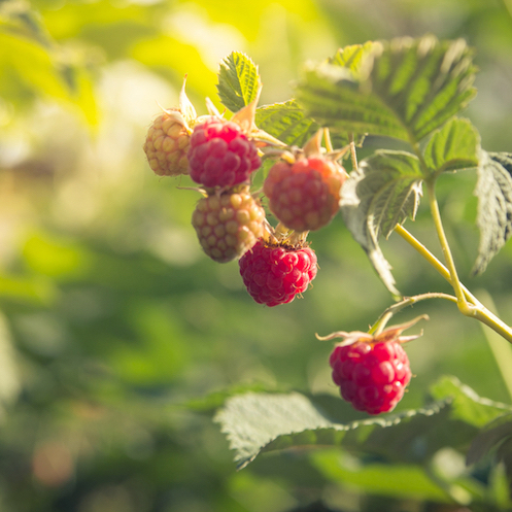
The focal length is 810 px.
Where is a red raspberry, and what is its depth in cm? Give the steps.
Position in the image: (371, 374)
Opposite edges: (330, 360), (406, 385)
Size in the image = √((406 − 330)² + (385 − 360)²) = 80 px
Actual size ≈ 1.9 cm
Depth = focal length × actual size / size in the image = 810 × 1.9 / 80 = 19.2 cm
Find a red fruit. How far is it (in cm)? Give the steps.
Position in the image: (304, 192)
Opposite edges: (269, 206), (345, 175)
Size in the image = √((345 − 269)² + (206 − 175)²) = 82 px
Actual size ≈ 1.6 cm
Depth = focal length × actual size / size in the image = 810 × 1.6 / 82 = 15.8 cm
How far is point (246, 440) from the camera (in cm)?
21.0
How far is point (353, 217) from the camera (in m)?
0.157
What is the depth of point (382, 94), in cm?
15.8
